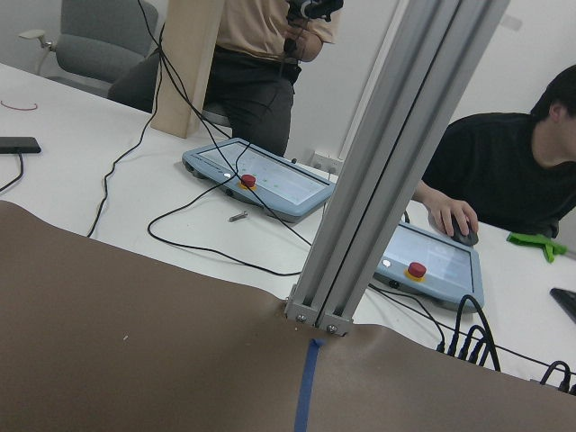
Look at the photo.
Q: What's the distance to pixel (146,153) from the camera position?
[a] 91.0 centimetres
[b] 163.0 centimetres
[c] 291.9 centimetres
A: [a] 91.0 centimetres
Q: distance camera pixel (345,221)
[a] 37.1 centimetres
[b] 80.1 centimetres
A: [a] 37.1 centimetres
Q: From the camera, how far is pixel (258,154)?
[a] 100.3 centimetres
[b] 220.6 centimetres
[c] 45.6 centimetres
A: [a] 100.3 centimetres
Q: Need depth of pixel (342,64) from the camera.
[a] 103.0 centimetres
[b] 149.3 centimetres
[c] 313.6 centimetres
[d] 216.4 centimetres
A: [d] 216.4 centimetres
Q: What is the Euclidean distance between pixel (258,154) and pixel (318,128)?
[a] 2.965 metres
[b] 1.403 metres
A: [b] 1.403 metres
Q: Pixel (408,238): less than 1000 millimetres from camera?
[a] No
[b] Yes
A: [b] Yes
